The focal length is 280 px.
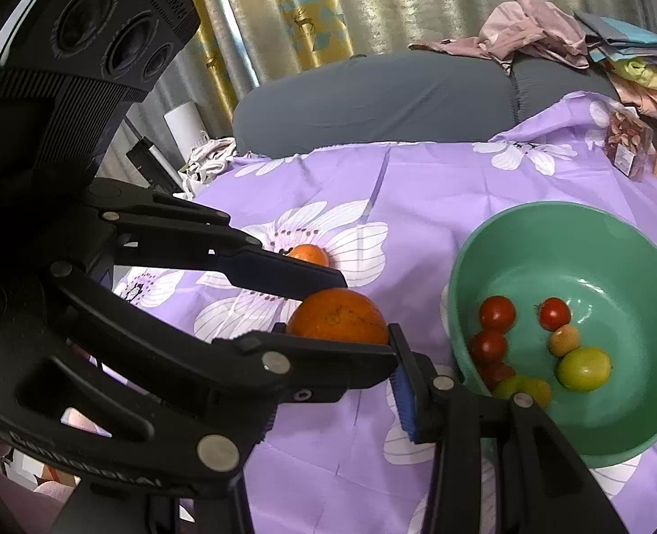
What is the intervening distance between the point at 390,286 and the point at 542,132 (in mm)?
475

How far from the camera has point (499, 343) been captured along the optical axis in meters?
0.16

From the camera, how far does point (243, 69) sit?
2.940 feet

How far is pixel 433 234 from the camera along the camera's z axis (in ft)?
0.84

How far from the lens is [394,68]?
48.4cm

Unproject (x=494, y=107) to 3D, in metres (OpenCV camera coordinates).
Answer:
(0.345, -0.333, 0.426)

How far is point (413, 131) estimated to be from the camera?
529 mm

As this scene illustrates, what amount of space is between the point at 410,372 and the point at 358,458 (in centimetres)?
11.1

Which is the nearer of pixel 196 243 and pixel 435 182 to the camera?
pixel 196 243

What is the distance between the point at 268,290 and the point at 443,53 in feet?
2.14

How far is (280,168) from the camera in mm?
582

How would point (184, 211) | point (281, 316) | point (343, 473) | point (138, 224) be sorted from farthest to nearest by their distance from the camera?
point (281, 316)
point (343, 473)
point (184, 211)
point (138, 224)

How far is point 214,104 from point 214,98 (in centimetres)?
3.2

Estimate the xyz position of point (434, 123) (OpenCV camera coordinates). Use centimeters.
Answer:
(22.4, -30.7, 49.9)

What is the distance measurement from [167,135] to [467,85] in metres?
1.52

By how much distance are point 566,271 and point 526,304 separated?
0.06m

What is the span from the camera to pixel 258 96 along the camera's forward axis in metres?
0.67

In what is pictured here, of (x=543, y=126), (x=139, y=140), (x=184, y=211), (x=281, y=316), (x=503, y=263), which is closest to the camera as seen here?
(x=184, y=211)

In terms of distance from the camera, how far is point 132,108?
1.15 meters

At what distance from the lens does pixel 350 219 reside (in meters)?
0.32

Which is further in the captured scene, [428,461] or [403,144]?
[403,144]

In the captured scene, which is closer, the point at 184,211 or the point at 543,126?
the point at 184,211

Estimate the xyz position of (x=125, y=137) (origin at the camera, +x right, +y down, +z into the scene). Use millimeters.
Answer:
(-1406, -868, 1344)
